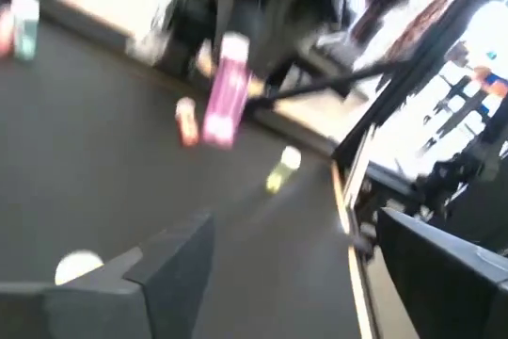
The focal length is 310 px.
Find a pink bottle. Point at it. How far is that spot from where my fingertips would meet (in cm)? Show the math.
Where the fingertips would meet: pixel (294, 226), depth ≈ 11.0 cm
Pink bottle: pixel (232, 74), depth ≈ 20.1 cm
Forward = object depth - fingertip depth = 20.1 - 11.0 = 9.1 cm
Right of the fingertips ≈ -3.2 cm
Down from the fingertips ≈ -8.4 cm
Distance = √(forward² + right² + down²) = √(9.1² + (-3.2)² + (-8.4)²) = 12.8 cm
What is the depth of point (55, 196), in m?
0.284
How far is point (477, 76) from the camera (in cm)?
384.4
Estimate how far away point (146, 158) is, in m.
0.374
